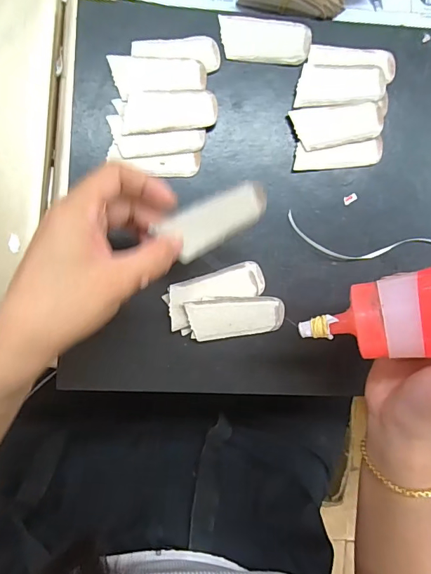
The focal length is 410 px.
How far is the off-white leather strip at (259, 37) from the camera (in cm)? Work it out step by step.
Opposite edges: (220, 37), (311, 43)
Real size ≈ 7.1 cm
Apparent size = sqrt((311 - 220)^2 + (43 - 37)^2) = 91 px
Depth = focal length * real size / apparent size = 410 * 7.1 / 91 = 32.0 cm
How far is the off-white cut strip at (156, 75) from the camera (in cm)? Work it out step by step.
Opposite edges: (112, 76), (206, 82)
Real size ≈ 7.3 cm
Apparent size = sqrt((206 - 112)^2 + (82 - 76)^2) = 94 px
Depth = focal length * real size / apparent size = 410 * 7.3 / 94 = 31.8 cm
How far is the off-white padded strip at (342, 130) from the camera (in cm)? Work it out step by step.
Opposite edges: (293, 128), (384, 117)
Real size ≈ 7.3 cm
Apparent size = sqrt((384 - 293)^2 + (128 - 117)^2) = 92 px
Depth = focal length * real size / apparent size = 410 * 7.3 / 92 = 32.5 cm
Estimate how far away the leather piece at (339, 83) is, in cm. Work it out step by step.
Opposite edges: (296, 86), (386, 86)
Real size ≈ 7.1 cm
Apparent size = 386 - 296 = 90 px
Depth = focal length * real size / apparent size = 410 * 7.1 / 90 = 32.3 cm
